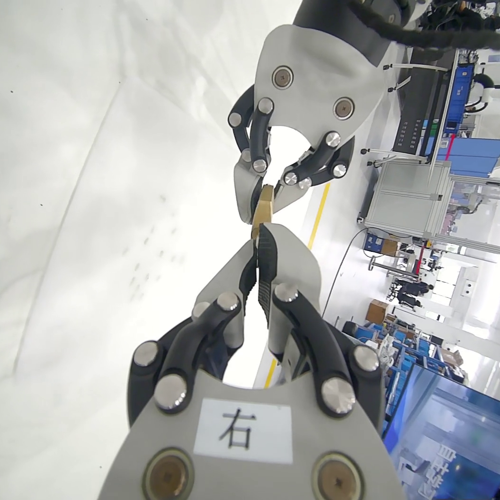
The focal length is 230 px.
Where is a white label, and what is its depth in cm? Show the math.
Position in the image: (233, 429)
Endpoints: (198, 426), (291, 435)
Size in the image = √((291 - 198)² + (435 - 426)²) = 93 px
Real size ≈ 2.2 cm
Depth = focal length · real size / size in the image = 230 · 2.2 / 93 = 5.4 cm
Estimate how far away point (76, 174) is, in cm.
18.6
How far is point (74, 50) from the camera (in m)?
0.161
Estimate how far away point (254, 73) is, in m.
0.289
